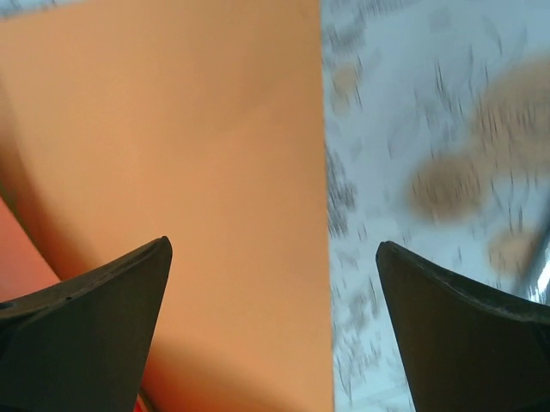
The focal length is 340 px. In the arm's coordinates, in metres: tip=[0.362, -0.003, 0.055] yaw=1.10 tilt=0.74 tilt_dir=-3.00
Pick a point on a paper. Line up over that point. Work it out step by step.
Paper: pixel (438, 83)
Going straight down, the gripper lands at: (309, 221)
Error right in the picture ≈ 0.056 m
Error up in the picture ≈ 0.069 m
Picture right, in the arm's axes = (cos(yaw), sin(yaw)) = (cos(1.10), sin(1.10)) = (0.454, 0.891)
Picture up, in the arm's axes = (-sin(yaw), cos(yaw)) = (-0.891, 0.454)
Move = error right × picture right + error up × picture up = 0.056 × (0.454, 0.891) + 0.069 × (-0.891, 0.454) = (-0.036, 0.081) m
Target = tip + move = (0.362, -0.003) + (-0.036, 0.081) = (0.326, 0.078) m
Length of the move = √((-0.036)² + 0.081²) = 0.089 m
Lined up already (within 0.02 m)? 0.089 ≥ 0.02, so no
